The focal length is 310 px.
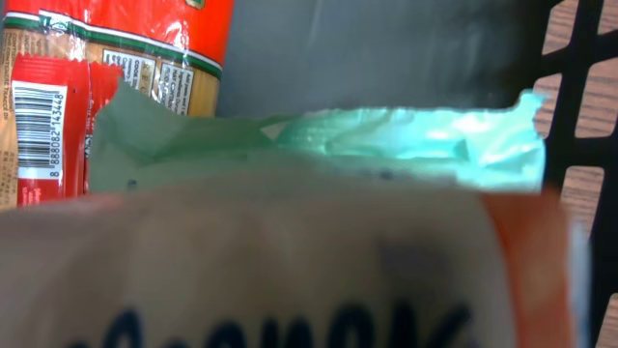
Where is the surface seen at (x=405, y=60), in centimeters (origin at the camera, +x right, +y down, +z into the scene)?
(4.5, -5.5, 15.0)

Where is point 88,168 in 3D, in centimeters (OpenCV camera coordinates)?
(-7.8, -0.2, 10.9)

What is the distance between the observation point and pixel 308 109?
0.150 meters

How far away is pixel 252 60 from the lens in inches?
5.78

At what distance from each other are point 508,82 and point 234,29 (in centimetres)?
12.9

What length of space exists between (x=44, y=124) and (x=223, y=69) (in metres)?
0.072

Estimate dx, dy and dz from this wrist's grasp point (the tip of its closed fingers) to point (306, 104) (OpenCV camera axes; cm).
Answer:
(-0.1, -6.7, 5.4)

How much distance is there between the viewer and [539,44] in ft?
0.433

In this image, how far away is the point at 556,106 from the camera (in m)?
0.120

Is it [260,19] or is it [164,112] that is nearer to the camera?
[164,112]

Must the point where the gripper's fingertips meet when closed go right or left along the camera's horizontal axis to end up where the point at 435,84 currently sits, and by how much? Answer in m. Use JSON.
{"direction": "right", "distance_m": 0.061}

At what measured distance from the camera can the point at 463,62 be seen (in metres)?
0.150

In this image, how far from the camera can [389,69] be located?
0.150 m

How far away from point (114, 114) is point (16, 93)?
0.098ft

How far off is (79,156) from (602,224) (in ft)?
0.567

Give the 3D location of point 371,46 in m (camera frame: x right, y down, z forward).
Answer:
(0.029, -0.061, 0.149)

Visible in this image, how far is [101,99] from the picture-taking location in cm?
11.2

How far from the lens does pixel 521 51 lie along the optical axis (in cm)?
13.9

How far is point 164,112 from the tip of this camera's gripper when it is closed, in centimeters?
8.3

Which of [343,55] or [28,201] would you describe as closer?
[28,201]

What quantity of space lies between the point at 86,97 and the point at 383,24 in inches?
5.05

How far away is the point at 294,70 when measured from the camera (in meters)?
0.148

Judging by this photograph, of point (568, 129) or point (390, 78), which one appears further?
point (390, 78)

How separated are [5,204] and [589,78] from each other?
211 mm
